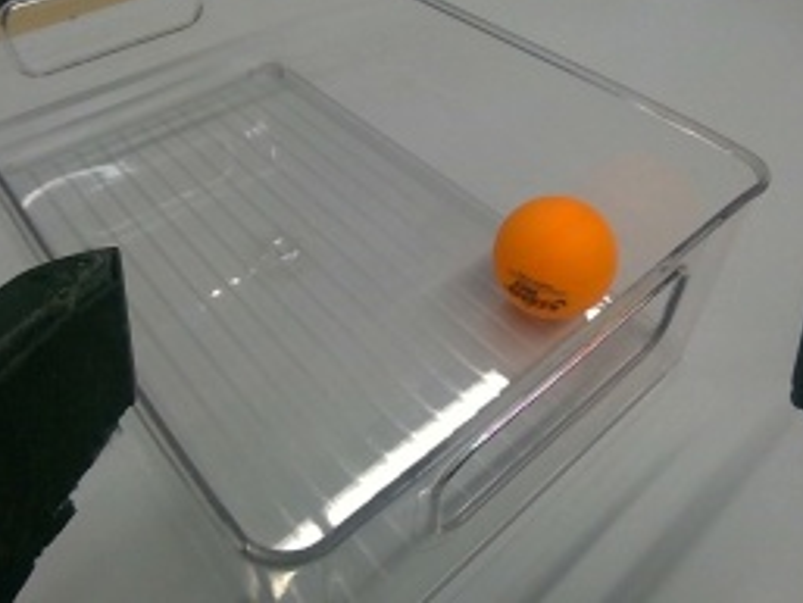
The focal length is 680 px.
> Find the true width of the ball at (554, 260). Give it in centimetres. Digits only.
4
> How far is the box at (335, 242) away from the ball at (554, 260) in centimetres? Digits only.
9
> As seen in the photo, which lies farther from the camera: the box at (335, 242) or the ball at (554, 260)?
box
